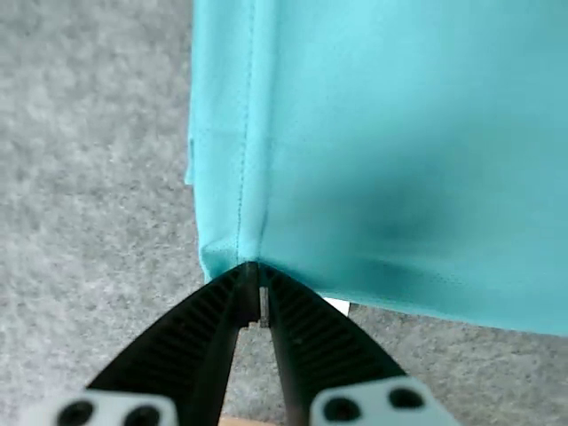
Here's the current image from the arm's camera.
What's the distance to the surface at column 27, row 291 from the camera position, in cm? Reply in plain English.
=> The camera is separated from the surface at column 27, row 291 by 14.7 cm.
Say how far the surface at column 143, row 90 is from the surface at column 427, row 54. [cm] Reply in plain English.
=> The surface at column 427, row 54 lies at a distance from the surface at column 143, row 90 of about 7.6 cm.
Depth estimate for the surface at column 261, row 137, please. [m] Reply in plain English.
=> The surface at column 261, row 137 lies at roughly 0.114 m from the camera.
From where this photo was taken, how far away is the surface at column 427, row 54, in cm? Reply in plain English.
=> The surface at column 427, row 54 lies at roughly 10.5 cm from the camera.
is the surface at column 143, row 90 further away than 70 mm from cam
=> Yes.
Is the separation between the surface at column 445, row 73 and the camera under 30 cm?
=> Yes.
